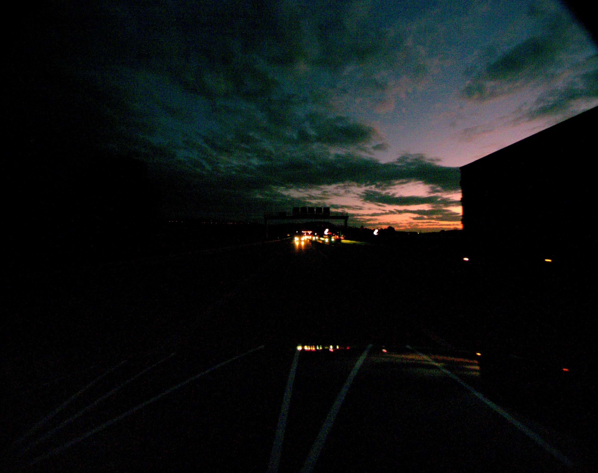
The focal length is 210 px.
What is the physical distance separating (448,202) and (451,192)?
1.41ft

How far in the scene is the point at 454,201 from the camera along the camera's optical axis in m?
7.95

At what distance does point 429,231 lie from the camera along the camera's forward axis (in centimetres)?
959

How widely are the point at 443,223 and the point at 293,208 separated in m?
45.6

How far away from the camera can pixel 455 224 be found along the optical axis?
7964 millimetres

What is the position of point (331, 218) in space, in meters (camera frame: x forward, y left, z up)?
(52.92, -7.92, 5.06)

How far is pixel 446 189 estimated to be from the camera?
838 centimetres

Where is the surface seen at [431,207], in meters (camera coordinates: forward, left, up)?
(9.32, -5.84, 1.39)

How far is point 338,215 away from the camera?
52141 millimetres

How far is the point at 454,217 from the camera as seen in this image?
798cm

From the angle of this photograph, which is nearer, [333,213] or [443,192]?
[443,192]

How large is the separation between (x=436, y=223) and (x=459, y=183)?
1.91 metres

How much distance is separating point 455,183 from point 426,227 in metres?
2.48

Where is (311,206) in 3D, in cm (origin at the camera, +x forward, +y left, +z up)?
(5337, -289, 826)

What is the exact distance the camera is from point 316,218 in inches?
2084

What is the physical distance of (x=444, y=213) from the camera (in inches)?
335

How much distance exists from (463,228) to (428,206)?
7.25ft

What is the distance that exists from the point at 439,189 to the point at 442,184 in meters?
0.23

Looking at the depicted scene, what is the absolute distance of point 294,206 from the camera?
168 ft
